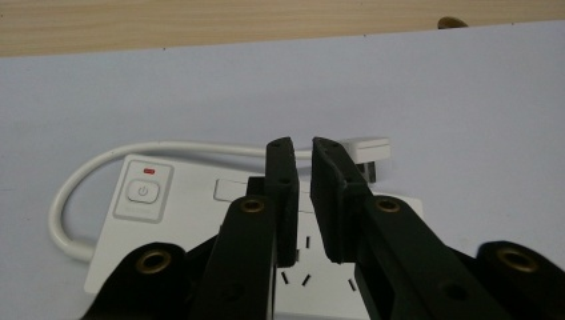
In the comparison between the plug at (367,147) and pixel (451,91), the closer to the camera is the plug at (367,147).
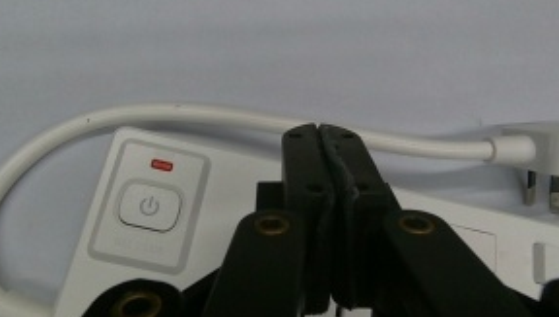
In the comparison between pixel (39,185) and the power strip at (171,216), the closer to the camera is the power strip at (171,216).
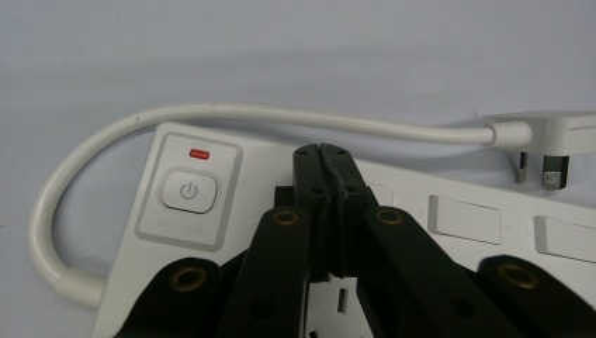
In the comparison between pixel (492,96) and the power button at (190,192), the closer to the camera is the power button at (190,192).
